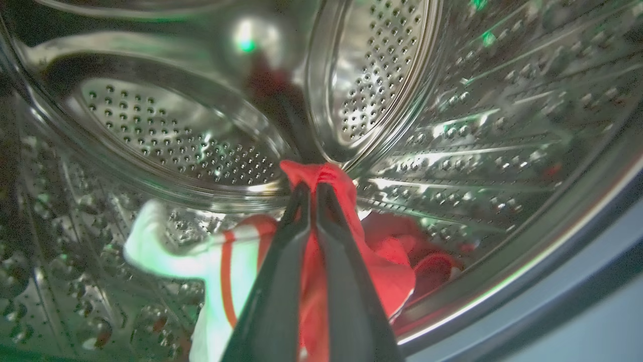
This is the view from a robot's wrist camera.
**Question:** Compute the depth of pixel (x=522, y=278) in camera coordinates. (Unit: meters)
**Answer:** Approx. 0.165 m

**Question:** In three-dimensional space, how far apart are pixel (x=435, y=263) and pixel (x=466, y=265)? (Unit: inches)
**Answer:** Approx. 1.2 in

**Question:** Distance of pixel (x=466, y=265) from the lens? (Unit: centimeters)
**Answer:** Approx. 21.3 cm

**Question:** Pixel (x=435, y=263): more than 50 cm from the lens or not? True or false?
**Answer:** False

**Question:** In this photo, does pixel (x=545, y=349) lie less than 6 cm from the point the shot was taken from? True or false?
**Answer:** False

